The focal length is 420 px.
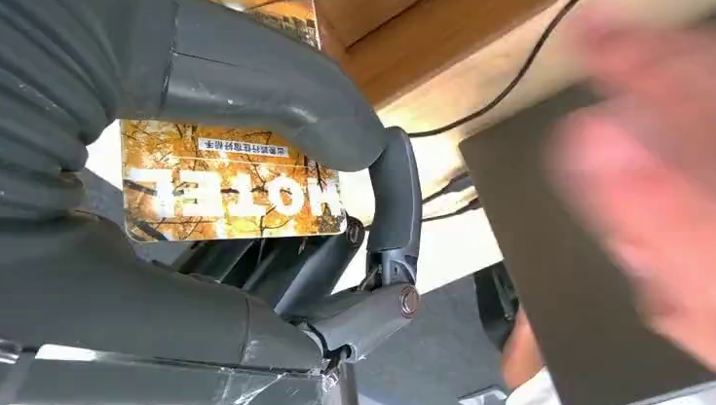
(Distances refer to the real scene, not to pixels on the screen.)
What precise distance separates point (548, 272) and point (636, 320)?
51 mm

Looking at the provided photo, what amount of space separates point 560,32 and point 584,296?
0.206m

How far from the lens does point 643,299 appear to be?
0.635 ft

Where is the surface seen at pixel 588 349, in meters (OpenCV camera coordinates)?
(0.109, 0.069, 0.193)

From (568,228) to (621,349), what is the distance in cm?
7.9

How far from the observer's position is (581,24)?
1.008 feet

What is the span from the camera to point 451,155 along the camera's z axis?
391 millimetres

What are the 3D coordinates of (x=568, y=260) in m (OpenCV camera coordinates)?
(0.118, 0.033, 0.230)

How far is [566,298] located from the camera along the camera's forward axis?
0.216 m

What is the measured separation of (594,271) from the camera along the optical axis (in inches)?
8.56

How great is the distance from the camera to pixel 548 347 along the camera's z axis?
0.205 m

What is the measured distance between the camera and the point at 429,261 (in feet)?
1.736

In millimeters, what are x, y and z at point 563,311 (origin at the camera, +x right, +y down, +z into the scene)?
(107, 56, 212)

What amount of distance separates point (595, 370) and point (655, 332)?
0.031 meters

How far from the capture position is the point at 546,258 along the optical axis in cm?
23.9

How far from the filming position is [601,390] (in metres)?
0.178

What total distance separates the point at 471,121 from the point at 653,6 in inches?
6.14

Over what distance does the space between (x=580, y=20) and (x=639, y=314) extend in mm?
224
